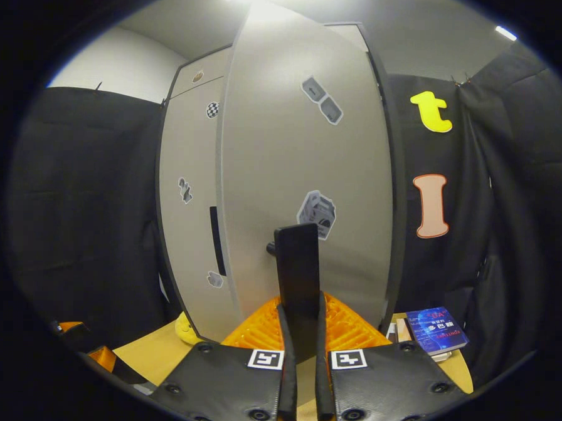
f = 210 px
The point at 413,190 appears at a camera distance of 73.1 centimetres.
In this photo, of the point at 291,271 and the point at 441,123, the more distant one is the point at 441,123.
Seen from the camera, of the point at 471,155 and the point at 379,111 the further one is the point at 471,155.
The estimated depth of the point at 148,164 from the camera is 110.8 centimetres.
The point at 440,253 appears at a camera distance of 69.6 centimetres.
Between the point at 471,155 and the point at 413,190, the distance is 39.2 centimetres.
